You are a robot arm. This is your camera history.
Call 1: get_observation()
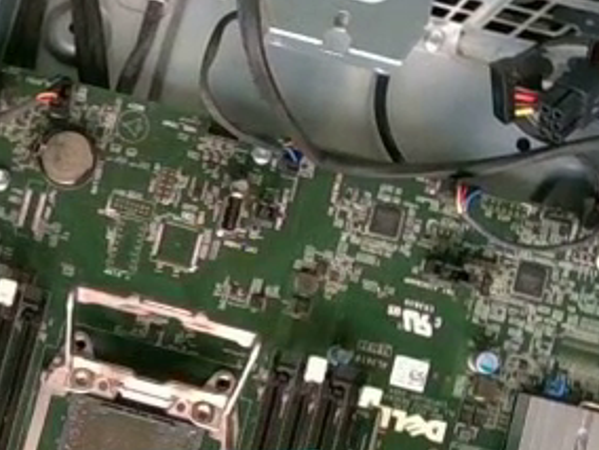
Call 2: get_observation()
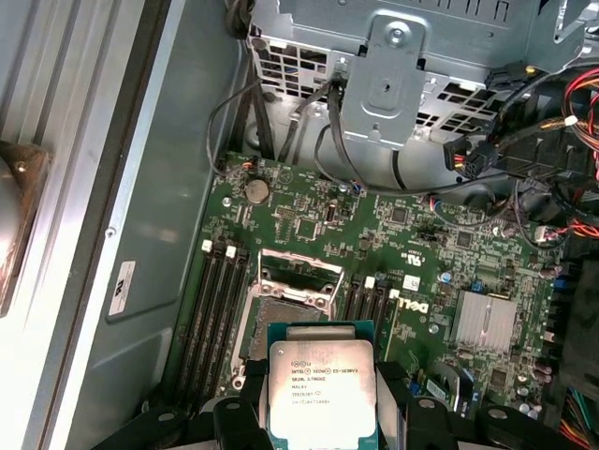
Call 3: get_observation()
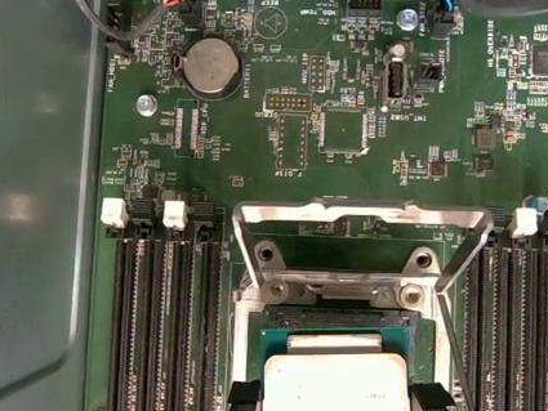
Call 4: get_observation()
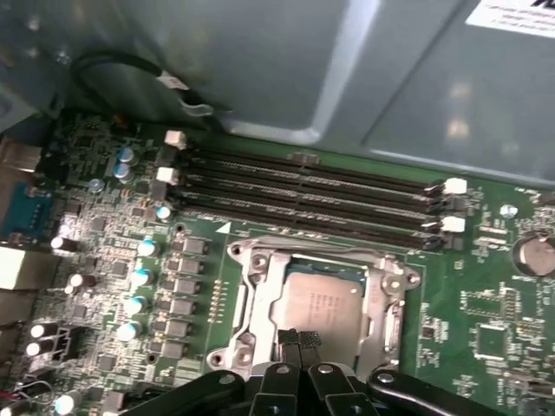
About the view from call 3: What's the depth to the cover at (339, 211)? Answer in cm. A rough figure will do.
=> about 18 centimetres
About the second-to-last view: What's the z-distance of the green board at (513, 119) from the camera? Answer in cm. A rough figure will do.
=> about 18 centimetres
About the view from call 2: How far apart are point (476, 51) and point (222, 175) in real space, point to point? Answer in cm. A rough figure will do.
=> about 21 centimetres
